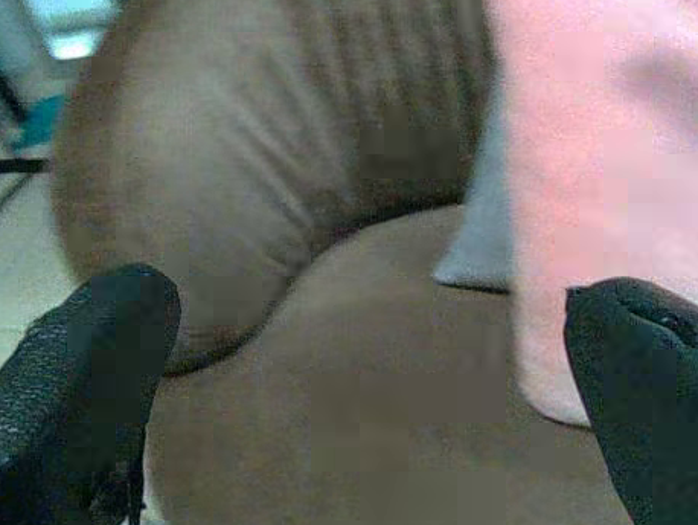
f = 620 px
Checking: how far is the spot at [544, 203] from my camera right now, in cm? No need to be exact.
The distance from the camera to the spot at [544, 203] is 43 centimetres.
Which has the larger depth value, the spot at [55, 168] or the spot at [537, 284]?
In this photo, of the spot at [55, 168] and the spot at [537, 284], the more distant one is the spot at [55, 168].
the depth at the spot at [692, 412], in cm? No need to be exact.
The depth of the spot at [692, 412] is 7 centimetres.
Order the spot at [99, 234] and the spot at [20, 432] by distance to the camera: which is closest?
Between the spot at [20, 432] and the spot at [99, 234], the nearer to the camera turns out to be the spot at [20, 432].
